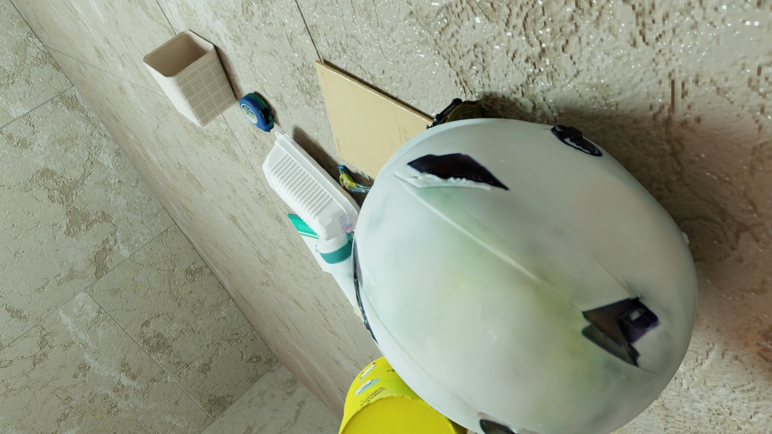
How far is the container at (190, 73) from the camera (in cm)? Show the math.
Endpoints: (168, 40), (220, 114)
Physical size ≈ 14.3 cm
Size in pixels = √((220 − 168)² + (114 − 40)²) = 90 px
Focal length ≈ 550 px
Depth = focal length × physical size / size in pixels = 550 × 14.3 / 90 = 87.4 cm
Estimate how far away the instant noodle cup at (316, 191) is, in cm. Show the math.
Endpoints: (270, 149), (352, 231)
Physical size ≈ 17.5 cm
Size in pixels = √((352 − 270)² + (231 − 149)²) = 116 px
Depth = focal length × physical size / size in pixels = 550 × 17.5 / 116 = 83.0 cm
